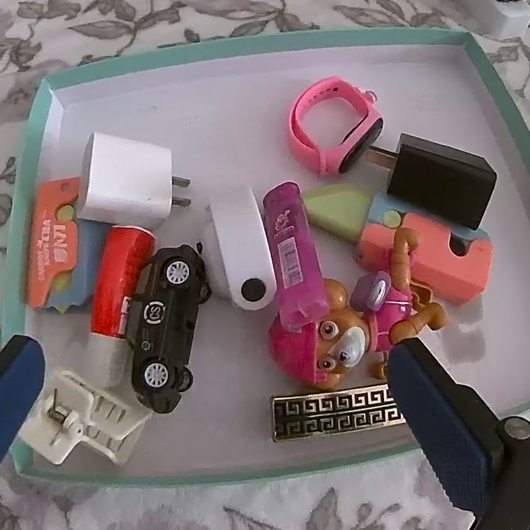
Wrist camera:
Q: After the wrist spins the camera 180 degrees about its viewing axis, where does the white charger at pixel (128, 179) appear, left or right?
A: right
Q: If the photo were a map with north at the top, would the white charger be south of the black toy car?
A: no
